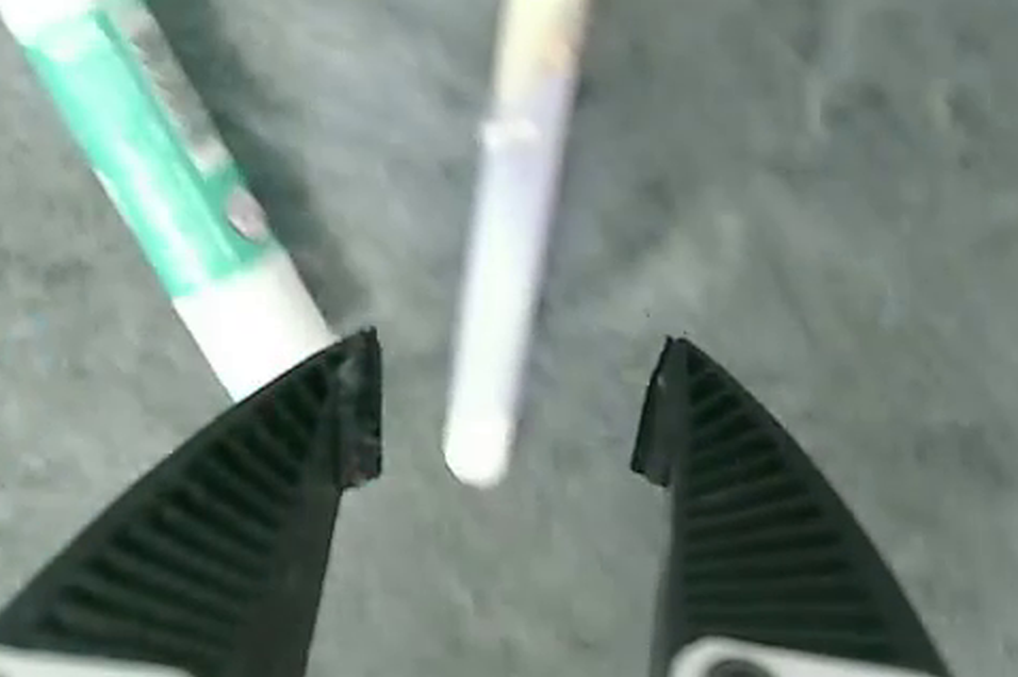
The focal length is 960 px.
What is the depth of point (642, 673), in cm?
19.0
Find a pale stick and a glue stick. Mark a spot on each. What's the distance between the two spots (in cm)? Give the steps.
Pale stick: pixel (531, 67), depth: about 16.0 cm
Glue stick: pixel (158, 160), depth: about 15.0 cm
Gap across the image: about 6.1 cm
Depth gap = 16.0 - 15.0 = 1.0 cm
Straight-line distance = sqrt(gap across the image^2 + depth gap^2) = sqrt(6.1^2 + 1.0^2) = 6.2 cm
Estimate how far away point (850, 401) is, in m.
0.176
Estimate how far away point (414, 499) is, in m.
0.181
